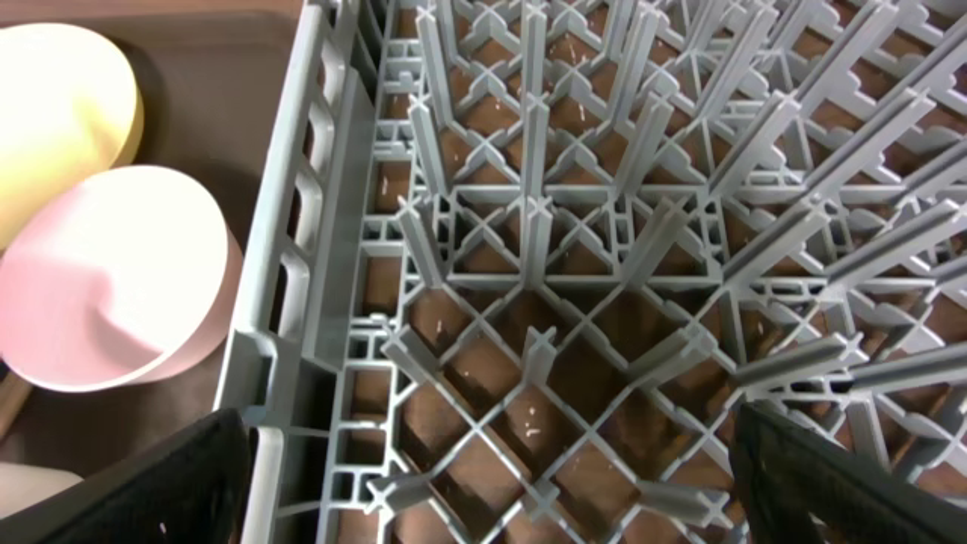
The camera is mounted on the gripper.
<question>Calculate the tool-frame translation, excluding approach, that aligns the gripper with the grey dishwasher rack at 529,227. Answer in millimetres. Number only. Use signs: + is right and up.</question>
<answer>(+20, +2)</answer>
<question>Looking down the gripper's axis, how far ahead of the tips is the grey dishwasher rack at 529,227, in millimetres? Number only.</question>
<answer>122</answer>
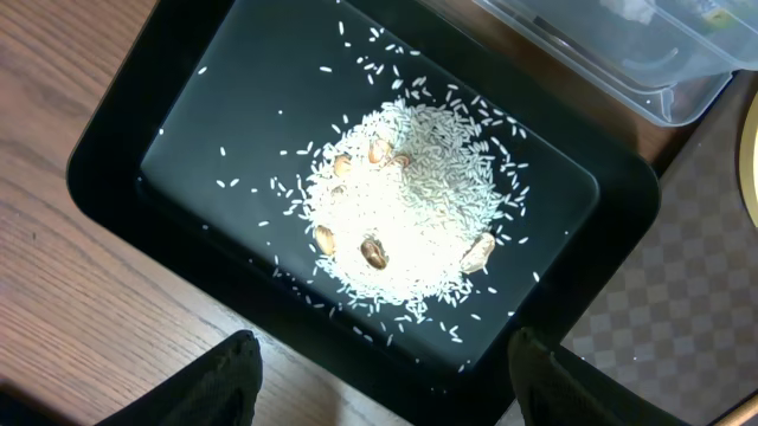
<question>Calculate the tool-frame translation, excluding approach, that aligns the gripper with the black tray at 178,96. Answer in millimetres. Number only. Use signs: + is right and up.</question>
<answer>(-122, +34)</answer>
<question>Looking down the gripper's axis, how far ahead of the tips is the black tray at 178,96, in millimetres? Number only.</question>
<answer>167</answer>
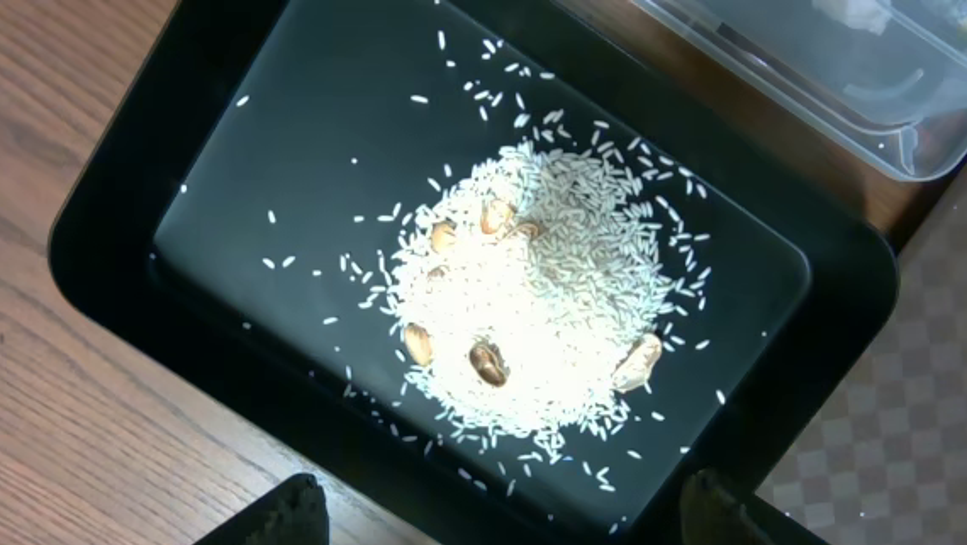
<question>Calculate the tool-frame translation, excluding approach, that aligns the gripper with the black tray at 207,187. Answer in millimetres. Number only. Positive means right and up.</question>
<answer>(-124, +15)</answer>
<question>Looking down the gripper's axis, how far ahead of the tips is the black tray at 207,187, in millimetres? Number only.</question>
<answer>161</answer>
